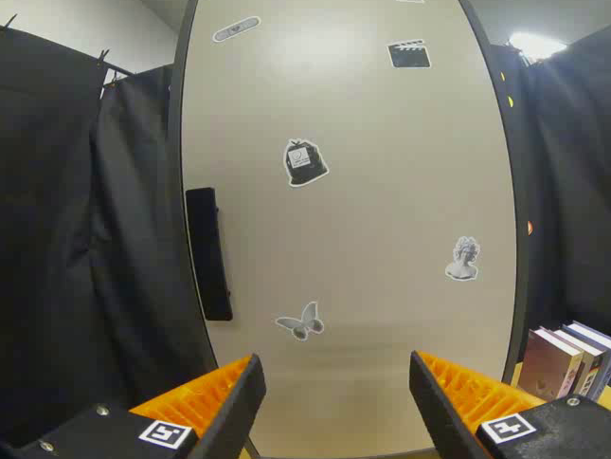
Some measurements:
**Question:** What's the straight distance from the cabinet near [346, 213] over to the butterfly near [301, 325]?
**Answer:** Straight line: 13.8 cm.

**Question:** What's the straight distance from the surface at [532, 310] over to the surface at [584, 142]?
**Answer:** Straight line: 69.8 cm.

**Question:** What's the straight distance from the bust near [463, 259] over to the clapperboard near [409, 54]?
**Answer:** Straight line: 25.5 cm.

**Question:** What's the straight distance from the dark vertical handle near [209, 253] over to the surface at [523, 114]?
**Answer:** Straight line: 117.6 cm.

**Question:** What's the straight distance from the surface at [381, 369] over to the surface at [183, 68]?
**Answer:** Straight line: 45.2 cm.

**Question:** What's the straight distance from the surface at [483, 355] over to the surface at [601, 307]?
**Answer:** Straight line: 75.3 cm.

